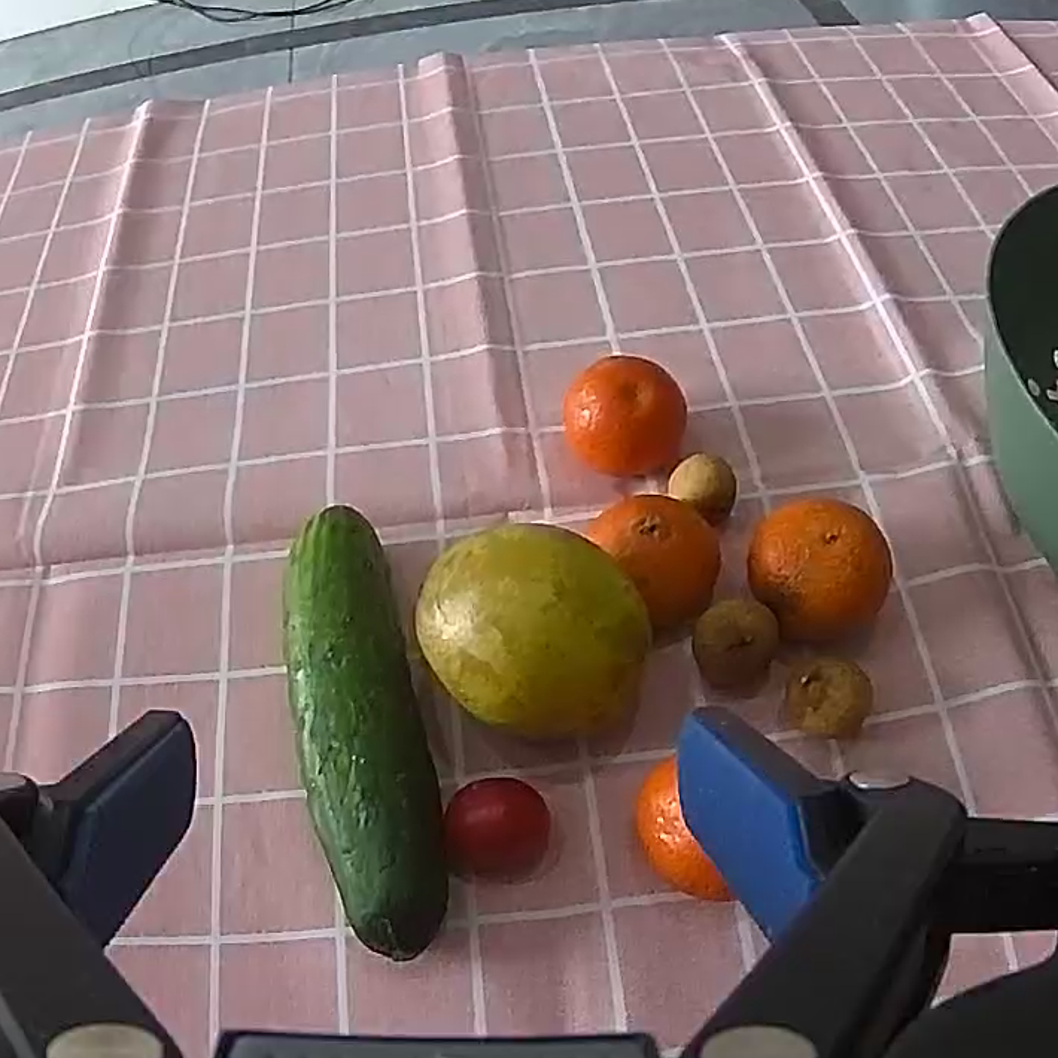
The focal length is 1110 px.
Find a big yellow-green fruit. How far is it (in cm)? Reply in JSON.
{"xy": [531, 631], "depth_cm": 29.8}
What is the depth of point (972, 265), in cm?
45.0
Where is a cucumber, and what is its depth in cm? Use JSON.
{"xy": [364, 732], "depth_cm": 30.6}
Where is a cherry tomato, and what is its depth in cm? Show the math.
Pixel: (498, 824)
Edges: (444, 830), (553, 830)
Size in pixels = 553 − 444 = 109 px
True size ≈ 3.1 cm
Distance = focal length × true size / size in pixels = 1110 × 3.1 / 109 = 31.6 cm
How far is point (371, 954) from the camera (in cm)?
29.6
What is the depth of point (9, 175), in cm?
59.6
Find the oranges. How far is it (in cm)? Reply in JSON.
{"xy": [821, 568], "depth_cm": 32.3}
